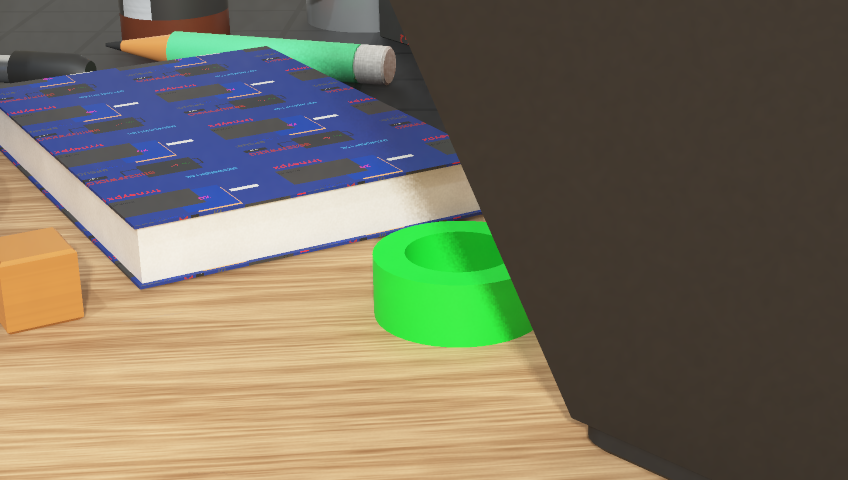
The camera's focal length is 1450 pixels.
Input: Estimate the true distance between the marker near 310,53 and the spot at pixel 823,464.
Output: roughly 41.9 centimetres
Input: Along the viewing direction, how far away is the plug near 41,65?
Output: roughly 65.5 centimetres
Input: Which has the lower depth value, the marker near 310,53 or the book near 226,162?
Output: the book
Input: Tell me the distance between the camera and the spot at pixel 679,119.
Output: roughly 24.2 centimetres
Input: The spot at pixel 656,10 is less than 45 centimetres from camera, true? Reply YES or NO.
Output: YES
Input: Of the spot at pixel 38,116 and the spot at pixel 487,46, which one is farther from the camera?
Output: the spot at pixel 38,116
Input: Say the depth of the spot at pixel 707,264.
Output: roughly 26.7 centimetres
